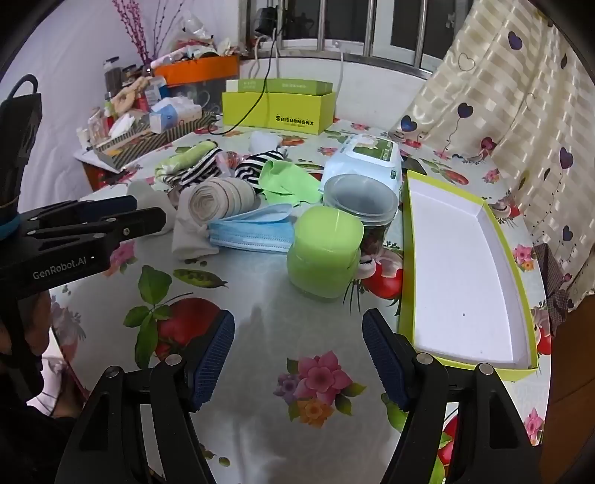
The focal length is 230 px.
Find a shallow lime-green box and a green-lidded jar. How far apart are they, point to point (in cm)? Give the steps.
Shallow lime-green box: at (302, 113), depth ≈ 45.1 cm
Green-lidded jar: at (323, 256), depth ≈ 14.9 cm
Gap in the image plane ≈ 31.9 cm
Depth gap = 45.1 - 14.9 = 30.2 cm
Straight-line distance = √(gap in the image plane² + depth gap²) = √(31.9² + 30.2²) = 43.9 cm
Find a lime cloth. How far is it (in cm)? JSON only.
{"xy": [283, 182], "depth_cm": 28.8}
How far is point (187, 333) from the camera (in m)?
0.159
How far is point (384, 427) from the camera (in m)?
0.116
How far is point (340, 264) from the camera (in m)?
0.151
